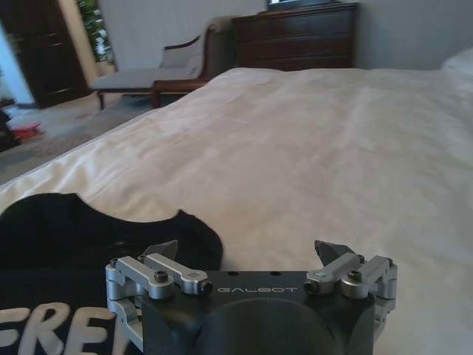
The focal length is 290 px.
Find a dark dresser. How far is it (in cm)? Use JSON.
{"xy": [307, 37], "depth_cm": 261.5}
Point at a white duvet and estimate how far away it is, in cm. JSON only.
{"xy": [352, 157], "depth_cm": 54.4}
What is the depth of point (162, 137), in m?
0.74
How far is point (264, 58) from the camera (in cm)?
286.6
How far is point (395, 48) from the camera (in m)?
2.79
